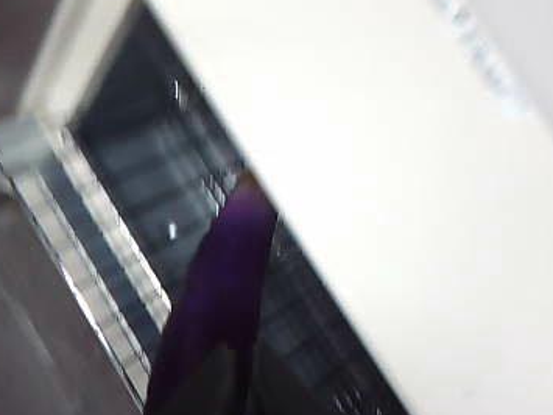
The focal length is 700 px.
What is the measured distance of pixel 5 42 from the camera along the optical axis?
49.0cm

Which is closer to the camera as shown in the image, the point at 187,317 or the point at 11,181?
the point at 187,317

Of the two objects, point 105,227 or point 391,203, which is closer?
point 391,203

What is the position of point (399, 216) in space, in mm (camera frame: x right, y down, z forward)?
(56, 4, 326)

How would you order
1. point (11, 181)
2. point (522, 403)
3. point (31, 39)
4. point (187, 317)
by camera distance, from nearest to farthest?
point (187, 317) < point (522, 403) < point (11, 181) < point (31, 39)

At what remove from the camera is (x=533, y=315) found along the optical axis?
1.131 feet

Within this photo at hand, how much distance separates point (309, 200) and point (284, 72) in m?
0.066

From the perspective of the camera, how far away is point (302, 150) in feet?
1.024

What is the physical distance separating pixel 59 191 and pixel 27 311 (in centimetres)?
7.6

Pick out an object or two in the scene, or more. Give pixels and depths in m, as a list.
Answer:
- eggplant [223,262]: 0.136 m

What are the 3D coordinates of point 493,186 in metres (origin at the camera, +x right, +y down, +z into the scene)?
(0.112, -0.011, 0.372)

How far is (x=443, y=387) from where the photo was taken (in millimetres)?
296

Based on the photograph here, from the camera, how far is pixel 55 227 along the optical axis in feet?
1.459

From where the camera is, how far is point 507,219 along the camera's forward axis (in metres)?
0.367

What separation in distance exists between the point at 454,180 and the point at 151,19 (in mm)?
176

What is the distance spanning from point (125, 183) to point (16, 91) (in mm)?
108

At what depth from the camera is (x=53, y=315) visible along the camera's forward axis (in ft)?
1.405

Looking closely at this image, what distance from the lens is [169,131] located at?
1.606ft
